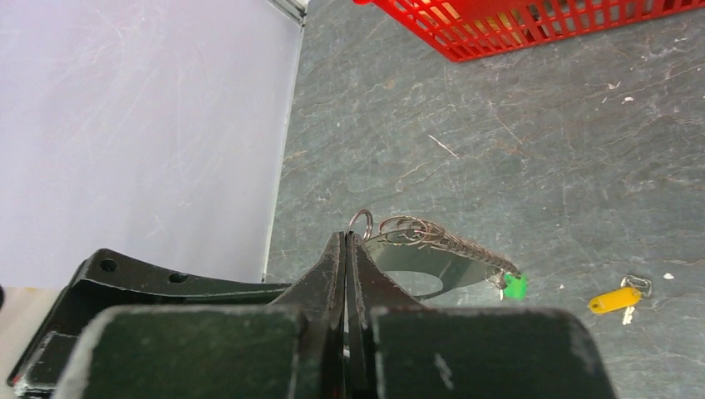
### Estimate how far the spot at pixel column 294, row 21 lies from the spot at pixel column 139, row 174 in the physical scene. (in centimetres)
53.3

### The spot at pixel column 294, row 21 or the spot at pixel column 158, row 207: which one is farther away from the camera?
spot at pixel column 294, row 21

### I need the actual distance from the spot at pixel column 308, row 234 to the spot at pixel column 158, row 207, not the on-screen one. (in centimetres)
27.5

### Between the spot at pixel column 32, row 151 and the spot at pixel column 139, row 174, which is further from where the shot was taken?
spot at pixel column 139, row 174

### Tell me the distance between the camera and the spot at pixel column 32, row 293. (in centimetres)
16.7

